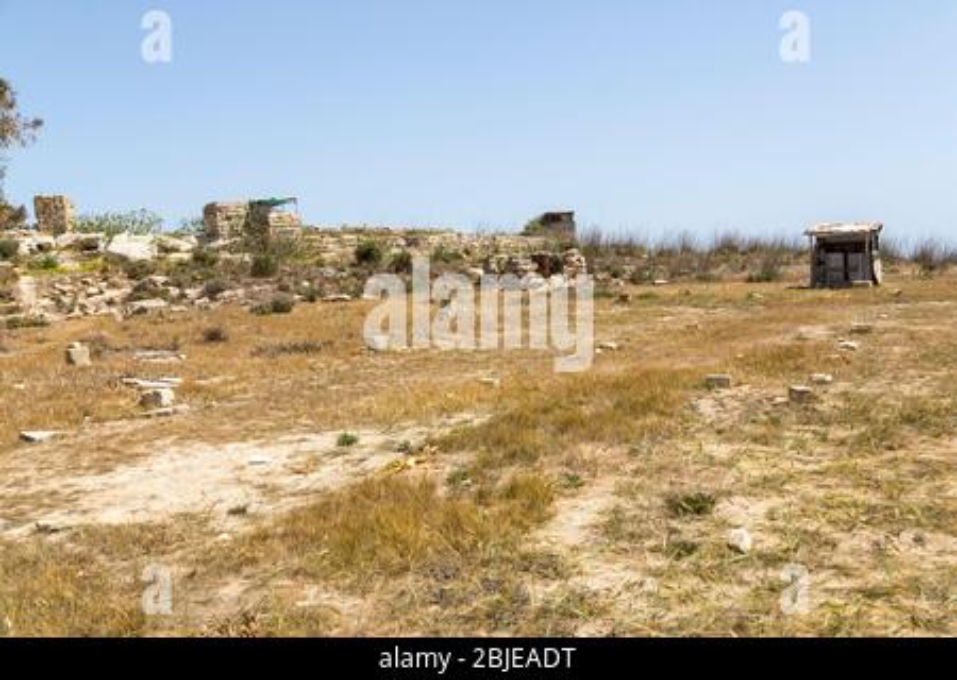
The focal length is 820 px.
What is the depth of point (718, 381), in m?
7.566
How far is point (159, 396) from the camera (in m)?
8.688
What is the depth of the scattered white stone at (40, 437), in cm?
734.4
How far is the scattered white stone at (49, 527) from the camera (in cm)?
495.3
